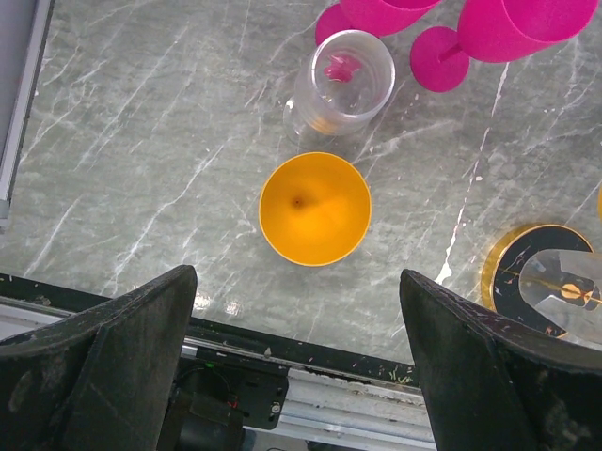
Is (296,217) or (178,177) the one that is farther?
(178,177)

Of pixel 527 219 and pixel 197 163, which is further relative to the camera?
pixel 527 219

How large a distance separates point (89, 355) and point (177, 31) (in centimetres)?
40.6

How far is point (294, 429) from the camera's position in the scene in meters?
0.463

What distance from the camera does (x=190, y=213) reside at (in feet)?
1.371

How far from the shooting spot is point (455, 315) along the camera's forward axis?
9.8cm

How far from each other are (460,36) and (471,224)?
225 mm

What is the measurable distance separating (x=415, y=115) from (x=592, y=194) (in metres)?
0.269

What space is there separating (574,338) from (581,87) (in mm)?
333

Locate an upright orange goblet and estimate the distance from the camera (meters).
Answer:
[315,209], 0.368 meters

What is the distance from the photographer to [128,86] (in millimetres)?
393

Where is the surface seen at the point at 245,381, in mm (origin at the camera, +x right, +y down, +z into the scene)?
(-65, 184, 438)

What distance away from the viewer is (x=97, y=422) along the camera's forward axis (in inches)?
3.14

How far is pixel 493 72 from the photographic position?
44.5 centimetres

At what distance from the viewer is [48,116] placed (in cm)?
38.7

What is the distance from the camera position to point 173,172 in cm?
41.0

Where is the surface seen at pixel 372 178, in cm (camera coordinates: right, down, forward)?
(8.7, -6.0, 44.1)

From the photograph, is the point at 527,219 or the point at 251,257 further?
the point at 527,219
